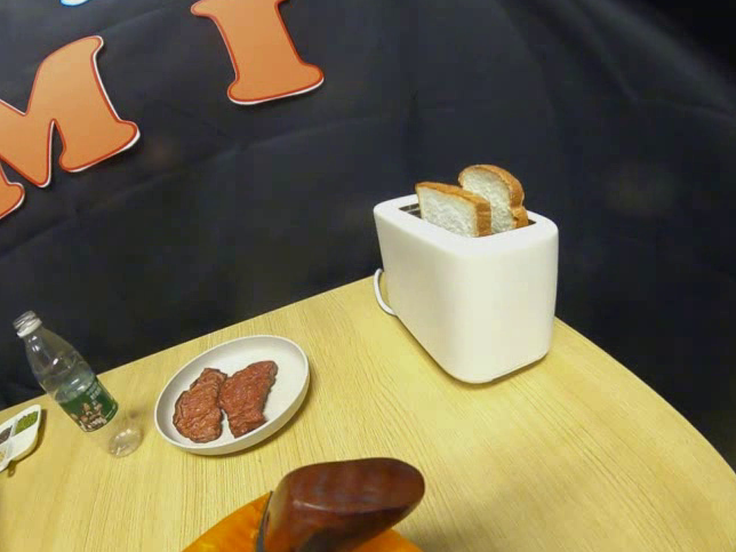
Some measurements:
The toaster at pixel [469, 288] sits 27.7cm from the camera.
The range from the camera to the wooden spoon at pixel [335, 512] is 5.8cm.
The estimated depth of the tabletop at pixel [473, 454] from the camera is 25.5cm.
